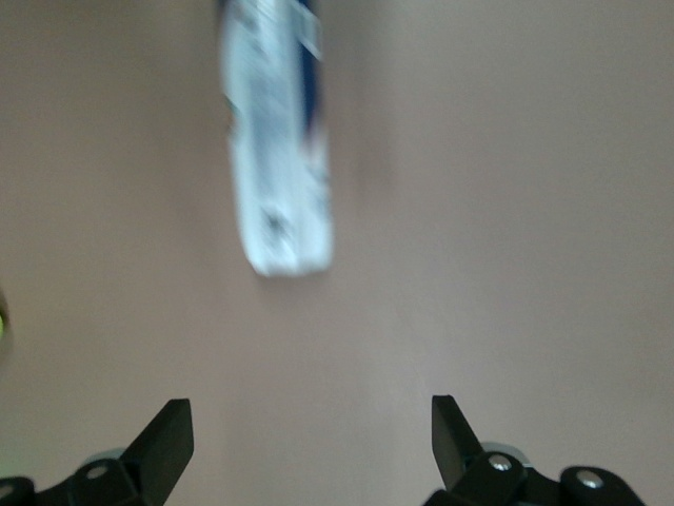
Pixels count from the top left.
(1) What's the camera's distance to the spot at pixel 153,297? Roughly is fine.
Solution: 40 cm.
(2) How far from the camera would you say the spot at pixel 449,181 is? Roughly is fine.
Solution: 36 cm.
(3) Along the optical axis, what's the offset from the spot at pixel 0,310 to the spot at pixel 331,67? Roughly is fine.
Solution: -7 cm.
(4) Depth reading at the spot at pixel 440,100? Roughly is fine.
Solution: 35 cm.
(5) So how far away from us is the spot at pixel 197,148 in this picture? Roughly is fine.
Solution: 37 cm.
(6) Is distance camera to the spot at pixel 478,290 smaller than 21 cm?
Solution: No.
